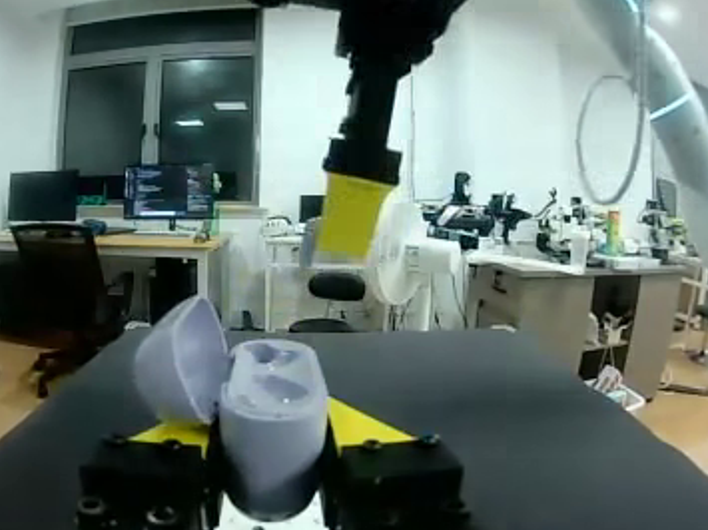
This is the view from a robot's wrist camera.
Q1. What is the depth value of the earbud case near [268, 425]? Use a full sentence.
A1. The earbud case near [268, 425] appears at a camera distance of 0.3 feet.

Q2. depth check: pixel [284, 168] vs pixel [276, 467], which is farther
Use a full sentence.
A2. From the camera's viewpoint, the farther of pixel [284, 168] and pixel [276, 467] is pixel [284, 168].

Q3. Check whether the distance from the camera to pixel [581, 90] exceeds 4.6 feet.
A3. yes

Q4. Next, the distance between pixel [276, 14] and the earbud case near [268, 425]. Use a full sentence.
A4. The distance separating pixel [276, 14] and the earbud case near [268, 425] is roughly 10.3 feet.

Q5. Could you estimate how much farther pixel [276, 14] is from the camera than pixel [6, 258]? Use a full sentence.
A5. The depth offset of pixel [276, 14] relative to pixel [6, 258] is 1.6 feet.

